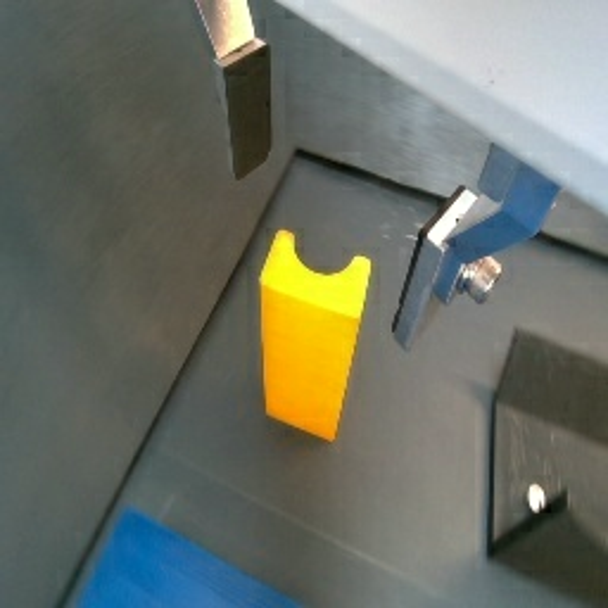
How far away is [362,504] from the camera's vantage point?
8.79 inches

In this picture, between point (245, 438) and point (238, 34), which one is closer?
point (238, 34)

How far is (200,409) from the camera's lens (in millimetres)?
248

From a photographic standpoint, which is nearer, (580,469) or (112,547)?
(112,547)

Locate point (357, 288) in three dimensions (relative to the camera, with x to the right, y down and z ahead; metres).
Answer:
(0.028, -0.006, 0.171)

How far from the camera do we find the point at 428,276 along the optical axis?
0.355 ft

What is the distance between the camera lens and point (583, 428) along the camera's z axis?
240mm

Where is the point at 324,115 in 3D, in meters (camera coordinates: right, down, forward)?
(0.027, -0.142, 0.367)

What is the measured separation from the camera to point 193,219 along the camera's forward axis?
0.274 metres

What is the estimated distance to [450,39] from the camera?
0.221 feet

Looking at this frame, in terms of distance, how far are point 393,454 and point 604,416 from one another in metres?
0.137

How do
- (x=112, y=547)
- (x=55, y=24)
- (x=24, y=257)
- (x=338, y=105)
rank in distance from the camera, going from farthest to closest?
(x=338, y=105)
(x=55, y=24)
(x=24, y=257)
(x=112, y=547)

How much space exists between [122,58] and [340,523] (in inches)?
10.47

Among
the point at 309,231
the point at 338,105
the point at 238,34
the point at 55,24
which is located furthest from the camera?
the point at 338,105

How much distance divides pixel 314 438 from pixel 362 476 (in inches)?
1.36

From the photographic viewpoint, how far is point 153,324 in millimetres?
241

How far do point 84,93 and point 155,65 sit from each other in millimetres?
59

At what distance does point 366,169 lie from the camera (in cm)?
36.1

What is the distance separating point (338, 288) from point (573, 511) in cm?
12.2

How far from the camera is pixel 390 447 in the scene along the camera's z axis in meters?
0.241

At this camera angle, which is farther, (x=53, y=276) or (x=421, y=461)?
(x=421, y=461)

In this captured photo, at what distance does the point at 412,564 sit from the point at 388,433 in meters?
0.059

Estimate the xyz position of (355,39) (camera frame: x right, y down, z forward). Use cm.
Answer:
(1.3, -4.4, 8.1)
